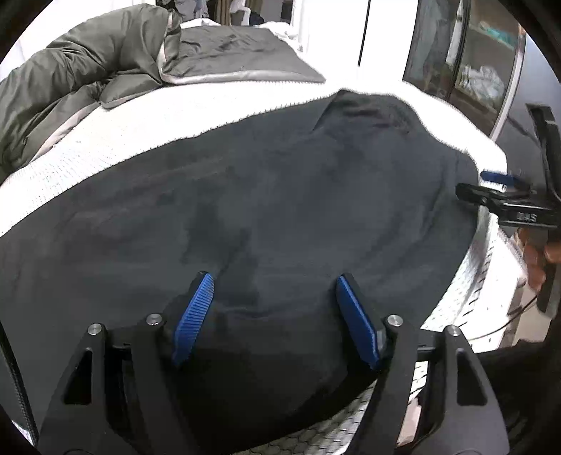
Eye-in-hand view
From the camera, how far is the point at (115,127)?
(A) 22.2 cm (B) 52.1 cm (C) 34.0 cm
(C)
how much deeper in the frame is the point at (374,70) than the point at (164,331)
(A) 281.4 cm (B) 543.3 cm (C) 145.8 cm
(C)
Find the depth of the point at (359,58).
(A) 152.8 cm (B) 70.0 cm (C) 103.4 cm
(A)
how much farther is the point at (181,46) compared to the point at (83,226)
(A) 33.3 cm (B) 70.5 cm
(A)
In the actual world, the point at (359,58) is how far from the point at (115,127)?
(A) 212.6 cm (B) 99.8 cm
(A)
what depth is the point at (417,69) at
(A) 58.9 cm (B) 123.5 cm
(B)
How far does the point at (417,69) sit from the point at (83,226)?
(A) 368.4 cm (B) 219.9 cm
(B)
